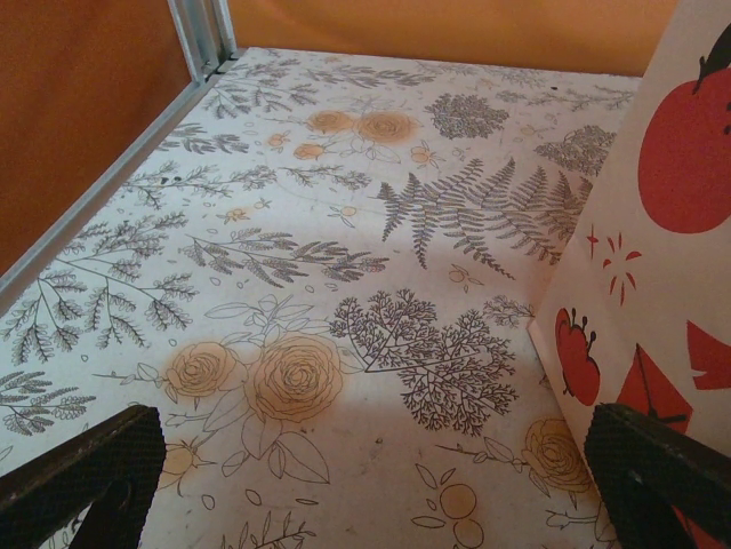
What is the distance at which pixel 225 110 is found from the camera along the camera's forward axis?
1.077 feet

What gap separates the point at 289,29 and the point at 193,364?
365mm

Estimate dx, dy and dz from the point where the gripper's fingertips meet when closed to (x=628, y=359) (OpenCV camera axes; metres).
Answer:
(0.069, -0.010, 0.024)

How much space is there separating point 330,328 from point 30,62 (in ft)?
0.865

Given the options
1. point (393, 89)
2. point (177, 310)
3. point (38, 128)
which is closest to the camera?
point (177, 310)

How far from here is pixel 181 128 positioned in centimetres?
31.3

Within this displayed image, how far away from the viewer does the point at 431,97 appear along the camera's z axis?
335 mm

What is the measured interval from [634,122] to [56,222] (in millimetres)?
354

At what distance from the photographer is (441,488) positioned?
154 millimetres

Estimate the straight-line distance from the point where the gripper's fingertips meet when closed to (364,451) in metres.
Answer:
0.075

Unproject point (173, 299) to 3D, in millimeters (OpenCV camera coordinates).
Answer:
(-92, 12, 212)

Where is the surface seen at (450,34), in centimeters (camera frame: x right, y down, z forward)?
(7.7, -21.6, 40.2)

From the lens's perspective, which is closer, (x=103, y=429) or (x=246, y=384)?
(x=103, y=429)

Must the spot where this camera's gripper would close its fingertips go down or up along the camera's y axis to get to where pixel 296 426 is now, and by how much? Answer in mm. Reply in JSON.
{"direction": "down", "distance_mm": 25}

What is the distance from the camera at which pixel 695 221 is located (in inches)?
3.65

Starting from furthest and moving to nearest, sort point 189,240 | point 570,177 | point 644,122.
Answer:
point 570,177 → point 189,240 → point 644,122

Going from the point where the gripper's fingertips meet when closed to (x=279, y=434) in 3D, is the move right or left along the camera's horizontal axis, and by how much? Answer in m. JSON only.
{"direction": "left", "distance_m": 0.035}

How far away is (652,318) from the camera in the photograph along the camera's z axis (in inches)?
4.25

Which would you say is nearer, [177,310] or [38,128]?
[177,310]

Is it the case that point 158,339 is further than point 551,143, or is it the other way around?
point 551,143

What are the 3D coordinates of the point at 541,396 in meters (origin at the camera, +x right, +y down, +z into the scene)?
(0.070, 0.049, 0.176)

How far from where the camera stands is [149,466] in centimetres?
9.1

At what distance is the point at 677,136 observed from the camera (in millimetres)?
97

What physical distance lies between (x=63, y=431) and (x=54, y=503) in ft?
0.426

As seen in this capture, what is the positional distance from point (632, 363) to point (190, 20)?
45.8cm

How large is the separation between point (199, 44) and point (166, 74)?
1.87 inches

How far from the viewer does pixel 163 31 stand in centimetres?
39.8
